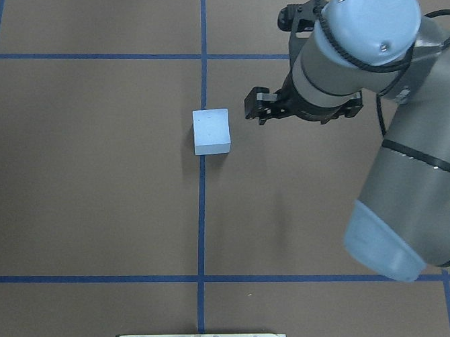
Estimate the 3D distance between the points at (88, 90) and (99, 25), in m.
0.142
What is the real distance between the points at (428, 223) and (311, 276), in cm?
39.6
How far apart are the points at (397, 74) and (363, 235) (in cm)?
14.5
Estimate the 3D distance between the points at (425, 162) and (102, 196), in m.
0.559
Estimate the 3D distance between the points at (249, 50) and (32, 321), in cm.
59.5
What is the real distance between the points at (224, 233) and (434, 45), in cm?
49.9
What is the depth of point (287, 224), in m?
0.790
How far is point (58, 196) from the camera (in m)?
0.802
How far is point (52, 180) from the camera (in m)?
0.816
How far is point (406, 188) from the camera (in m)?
0.404
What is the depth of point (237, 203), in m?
0.802
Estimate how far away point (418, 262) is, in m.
0.408
